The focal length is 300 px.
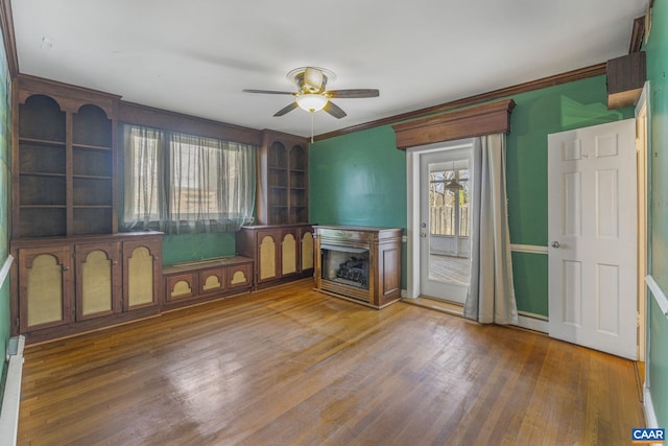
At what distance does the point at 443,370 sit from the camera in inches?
95.6

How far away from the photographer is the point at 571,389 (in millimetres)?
2164

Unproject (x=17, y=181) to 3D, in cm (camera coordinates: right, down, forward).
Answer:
(-319, -42, 301)

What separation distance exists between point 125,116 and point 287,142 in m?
2.45

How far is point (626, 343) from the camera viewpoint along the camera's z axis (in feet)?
8.38

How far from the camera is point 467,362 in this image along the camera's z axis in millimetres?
2535

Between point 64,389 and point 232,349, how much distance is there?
119 centimetres

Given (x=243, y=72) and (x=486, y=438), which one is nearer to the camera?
(x=486, y=438)

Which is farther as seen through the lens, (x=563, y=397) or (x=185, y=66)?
(x=185, y=66)

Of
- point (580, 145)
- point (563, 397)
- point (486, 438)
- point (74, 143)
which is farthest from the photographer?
point (74, 143)

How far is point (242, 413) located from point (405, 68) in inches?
124

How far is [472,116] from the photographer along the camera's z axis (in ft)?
11.3

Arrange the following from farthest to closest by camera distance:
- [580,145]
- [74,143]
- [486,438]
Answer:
[74,143]
[580,145]
[486,438]

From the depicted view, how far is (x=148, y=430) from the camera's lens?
5.82ft

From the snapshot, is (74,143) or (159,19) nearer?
(159,19)

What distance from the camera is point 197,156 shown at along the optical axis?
442 cm

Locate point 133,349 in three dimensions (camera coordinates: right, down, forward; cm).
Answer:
(-189, 119, 281)

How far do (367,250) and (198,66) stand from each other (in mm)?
2811

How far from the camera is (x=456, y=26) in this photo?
221cm

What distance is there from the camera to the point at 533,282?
3.21 meters

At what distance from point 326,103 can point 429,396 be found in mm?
2669

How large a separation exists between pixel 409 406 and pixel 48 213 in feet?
13.8

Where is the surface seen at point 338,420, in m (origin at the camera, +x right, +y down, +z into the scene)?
(0.03, 1.23, 1.87)
